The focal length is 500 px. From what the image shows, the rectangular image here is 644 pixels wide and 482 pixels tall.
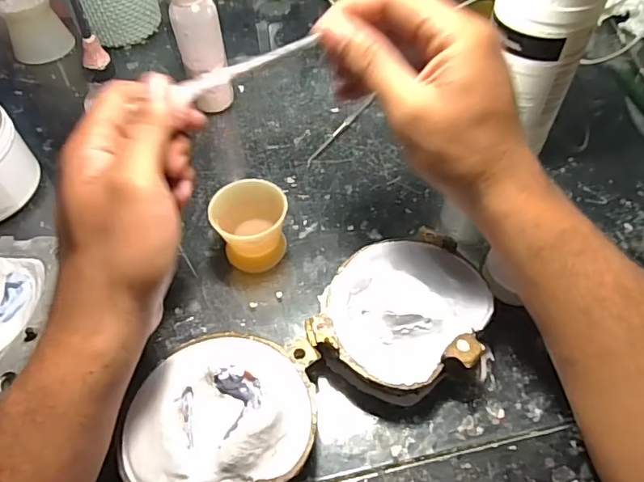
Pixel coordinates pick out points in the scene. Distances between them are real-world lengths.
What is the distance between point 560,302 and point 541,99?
0.582 ft

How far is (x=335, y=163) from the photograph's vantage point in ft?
1.419

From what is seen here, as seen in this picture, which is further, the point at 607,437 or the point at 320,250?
the point at 320,250

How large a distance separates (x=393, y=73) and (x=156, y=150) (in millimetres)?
123

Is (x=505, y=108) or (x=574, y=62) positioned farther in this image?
(x=574, y=62)

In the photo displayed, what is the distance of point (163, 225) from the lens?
23.2 cm

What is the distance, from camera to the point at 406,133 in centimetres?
25.8

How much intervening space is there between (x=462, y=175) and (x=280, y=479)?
0.180 metres

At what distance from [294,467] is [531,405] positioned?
0.149m

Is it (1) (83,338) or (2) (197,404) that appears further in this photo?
(2) (197,404)

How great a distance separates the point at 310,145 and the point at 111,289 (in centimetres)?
25.5

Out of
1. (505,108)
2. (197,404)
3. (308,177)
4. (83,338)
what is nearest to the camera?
(83,338)

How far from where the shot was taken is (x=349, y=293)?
0.322m

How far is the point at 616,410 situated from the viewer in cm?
24.7

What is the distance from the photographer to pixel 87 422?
0.225 meters

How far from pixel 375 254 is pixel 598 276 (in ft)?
0.440

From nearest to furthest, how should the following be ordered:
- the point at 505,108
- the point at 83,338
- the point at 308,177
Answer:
1. the point at 83,338
2. the point at 505,108
3. the point at 308,177

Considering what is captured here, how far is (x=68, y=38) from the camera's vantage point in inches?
21.49

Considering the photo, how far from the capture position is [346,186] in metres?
0.415

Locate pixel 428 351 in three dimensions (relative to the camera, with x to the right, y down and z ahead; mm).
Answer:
(62, 64, 295)

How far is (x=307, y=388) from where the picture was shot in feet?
0.929

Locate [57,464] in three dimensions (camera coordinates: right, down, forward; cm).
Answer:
(-11.4, 9.6, 21.7)

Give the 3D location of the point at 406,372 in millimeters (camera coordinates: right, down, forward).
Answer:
(48, 75, 289)
